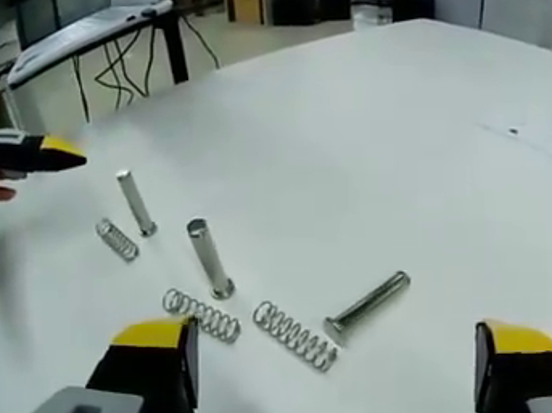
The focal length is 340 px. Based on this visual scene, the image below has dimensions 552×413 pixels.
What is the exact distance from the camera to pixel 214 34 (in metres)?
4.38

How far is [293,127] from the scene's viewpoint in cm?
38.3

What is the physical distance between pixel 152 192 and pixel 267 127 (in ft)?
0.51

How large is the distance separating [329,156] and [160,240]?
0.17m

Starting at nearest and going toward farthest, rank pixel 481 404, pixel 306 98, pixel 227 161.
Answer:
1. pixel 481 404
2. pixel 227 161
3. pixel 306 98

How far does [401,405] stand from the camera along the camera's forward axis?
143 mm

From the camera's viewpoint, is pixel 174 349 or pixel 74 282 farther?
pixel 74 282

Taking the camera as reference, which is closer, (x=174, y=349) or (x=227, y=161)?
(x=174, y=349)

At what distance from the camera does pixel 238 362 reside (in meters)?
0.18

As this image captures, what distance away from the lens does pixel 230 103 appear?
46.1 cm

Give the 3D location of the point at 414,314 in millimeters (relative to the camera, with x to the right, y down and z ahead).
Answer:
(80, 66, 183)

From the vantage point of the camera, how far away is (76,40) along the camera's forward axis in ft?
1.21

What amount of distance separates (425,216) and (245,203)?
0.15 meters

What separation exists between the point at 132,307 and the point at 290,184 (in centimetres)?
16.8

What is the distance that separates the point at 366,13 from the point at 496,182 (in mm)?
5177

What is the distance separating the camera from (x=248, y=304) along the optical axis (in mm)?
209

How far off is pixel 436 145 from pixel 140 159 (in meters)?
0.33

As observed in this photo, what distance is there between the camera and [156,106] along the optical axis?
19.45 inches

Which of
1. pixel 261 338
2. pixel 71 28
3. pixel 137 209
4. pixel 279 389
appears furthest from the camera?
pixel 71 28

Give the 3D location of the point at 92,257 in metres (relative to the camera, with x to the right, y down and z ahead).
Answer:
(-0.156, 0.045, 0.256)

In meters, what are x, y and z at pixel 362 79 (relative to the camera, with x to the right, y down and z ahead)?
(0.131, -0.196, 0.486)

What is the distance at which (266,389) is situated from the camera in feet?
0.54
